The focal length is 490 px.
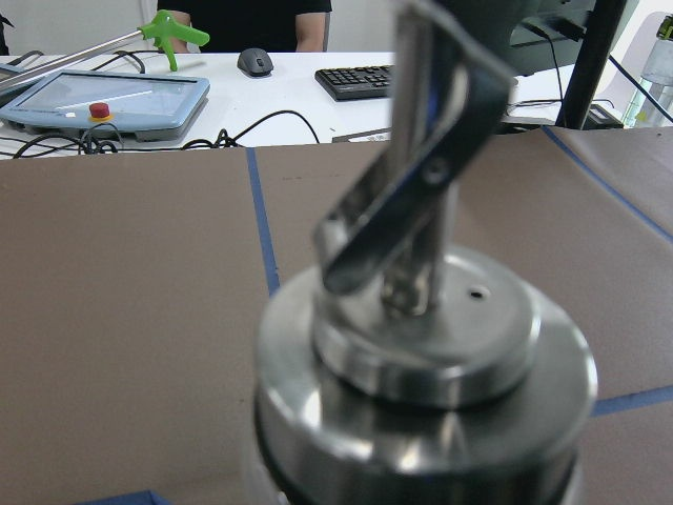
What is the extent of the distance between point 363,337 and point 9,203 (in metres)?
0.465

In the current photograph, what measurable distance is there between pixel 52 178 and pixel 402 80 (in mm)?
497

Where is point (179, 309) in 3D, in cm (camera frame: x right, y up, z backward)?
(-12.1, -4.5, -37.2)

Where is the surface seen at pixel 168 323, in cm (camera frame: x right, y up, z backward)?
(-12.5, -5.4, -36.0)

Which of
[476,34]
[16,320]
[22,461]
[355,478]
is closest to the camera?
[355,478]

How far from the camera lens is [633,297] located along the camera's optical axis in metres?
0.418

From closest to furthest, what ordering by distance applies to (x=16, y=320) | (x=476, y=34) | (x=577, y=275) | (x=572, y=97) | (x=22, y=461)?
(x=22, y=461) < (x=16, y=320) < (x=577, y=275) < (x=476, y=34) < (x=572, y=97)

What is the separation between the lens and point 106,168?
52.5 centimetres

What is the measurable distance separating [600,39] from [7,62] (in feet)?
3.520

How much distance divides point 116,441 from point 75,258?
18.6 cm

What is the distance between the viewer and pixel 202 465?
0.278m

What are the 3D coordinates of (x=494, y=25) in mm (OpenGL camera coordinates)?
(214, 307, -663)

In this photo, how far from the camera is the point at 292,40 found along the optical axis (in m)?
1.367

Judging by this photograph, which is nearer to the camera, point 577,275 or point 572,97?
point 577,275

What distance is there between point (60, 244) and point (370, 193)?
37.9cm

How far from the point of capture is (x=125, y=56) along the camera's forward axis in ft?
3.473

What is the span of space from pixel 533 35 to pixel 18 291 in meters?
0.729

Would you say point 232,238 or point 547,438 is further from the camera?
point 232,238

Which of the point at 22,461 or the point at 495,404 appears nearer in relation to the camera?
the point at 495,404

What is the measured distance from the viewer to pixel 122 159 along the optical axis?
1.782ft

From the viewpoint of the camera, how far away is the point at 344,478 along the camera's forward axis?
0.426 feet

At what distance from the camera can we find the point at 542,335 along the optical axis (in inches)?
6.06

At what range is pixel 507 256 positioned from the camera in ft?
1.478
